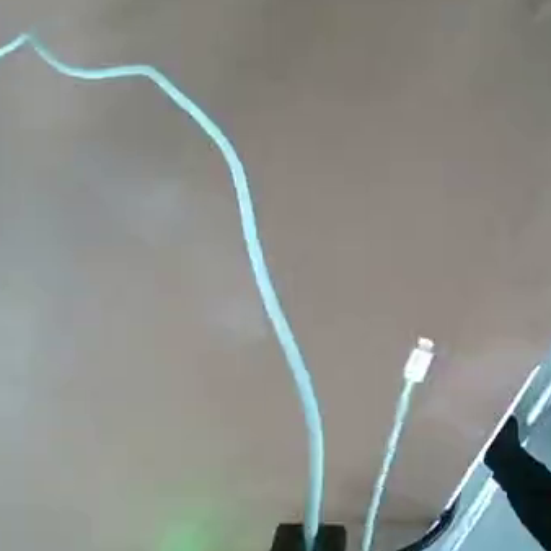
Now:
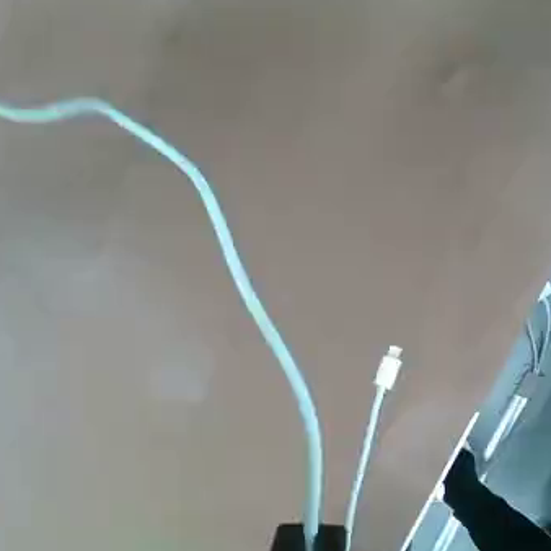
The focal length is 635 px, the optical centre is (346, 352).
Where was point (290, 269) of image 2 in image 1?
[356, 211]
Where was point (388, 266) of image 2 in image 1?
[455, 212]
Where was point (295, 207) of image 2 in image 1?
[364, 146]
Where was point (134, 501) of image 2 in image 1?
[188, 436]
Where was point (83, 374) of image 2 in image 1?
[145, 307]
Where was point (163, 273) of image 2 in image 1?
[228, 208]
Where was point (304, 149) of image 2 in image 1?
[376, 84]
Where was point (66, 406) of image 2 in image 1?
[126, 339]
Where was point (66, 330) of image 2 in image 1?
[129, 262]
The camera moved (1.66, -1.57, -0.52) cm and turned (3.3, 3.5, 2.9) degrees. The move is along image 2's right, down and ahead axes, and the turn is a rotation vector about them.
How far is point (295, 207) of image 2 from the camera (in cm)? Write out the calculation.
Same point in image 1: (364, 146)
Lens distortion: small
Without the rotation = (364, 146) rotated by (-3.3, -3.5, -2.9) degrees = (316, 186)
Disparity in x = 316 - 295 = 21 px
Pixels from centre = 316 - 346 = -30 px
Depth = (focal length * move right - pixels from centre * move ahead) / disparity = (635 * 1.66 - (-30) * (-0.52)) / 21 = (1054.1 - 15.6) / 21 = 1038.5 / 21 = 49.5 cm
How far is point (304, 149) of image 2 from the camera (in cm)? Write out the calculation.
Same point in image 1: (376, 84)
Lens distortion: small
Without the rotation = (376, 84) rotated by (-3.3, -3.5, -2.9) degrees = (325, 126)
Disparity in y = 126 - 149 = -23 px
Pixels from centre = 126 - 352 = -226 px
Depth = (focal length * move down - pixels from centre * move ahead) / disparity = (635 * (-1.57) - (-226) * (-0.52)) / (-23) = (-996.95 - 117.52) / (-23) = -1114.47 / (-23) = 48.5 cm
